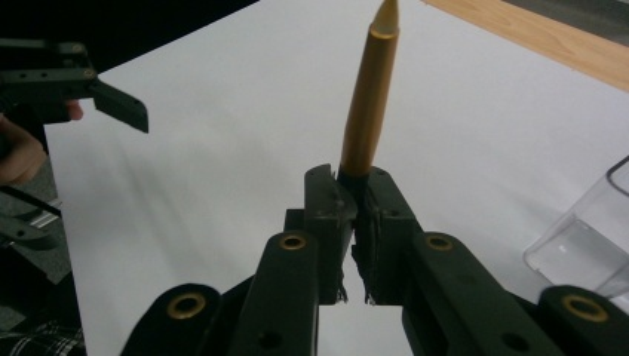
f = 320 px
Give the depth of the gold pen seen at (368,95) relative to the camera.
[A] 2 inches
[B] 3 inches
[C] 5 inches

[B] 3 inches

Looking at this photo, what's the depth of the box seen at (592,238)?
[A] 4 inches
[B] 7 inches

[B] 7 inches

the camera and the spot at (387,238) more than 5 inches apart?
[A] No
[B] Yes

[A] No

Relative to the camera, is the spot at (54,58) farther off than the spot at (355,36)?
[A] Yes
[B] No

[B] No

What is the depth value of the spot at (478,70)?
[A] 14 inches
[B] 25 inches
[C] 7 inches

[A] 14 inches

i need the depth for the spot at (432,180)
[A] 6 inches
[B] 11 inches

[B] 11 inches

